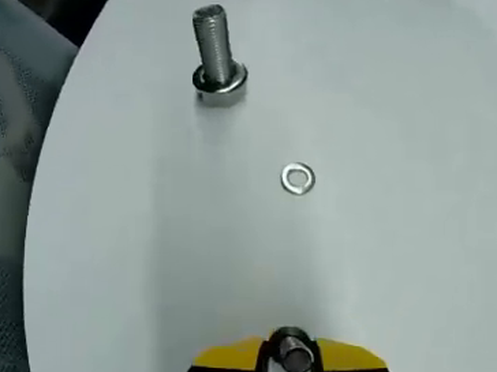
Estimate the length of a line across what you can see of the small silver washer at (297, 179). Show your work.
Real size ≈ 2.0 cm
Opposite edges: (280, 179), (314, 179)
Apparent size = 314 - 280 = 34 px
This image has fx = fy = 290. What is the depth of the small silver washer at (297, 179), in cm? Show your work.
Depth = focal length * real size / apparent size = 290 * 2.0 / 34 = 17.1 cm
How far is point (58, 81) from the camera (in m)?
0.219
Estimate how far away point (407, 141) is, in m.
0.187
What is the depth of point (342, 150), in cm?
18.1
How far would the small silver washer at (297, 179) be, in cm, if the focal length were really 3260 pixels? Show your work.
Depth = focal length * real size / apparent size = 3260 * 2.0 / 34 = 191.8 cm
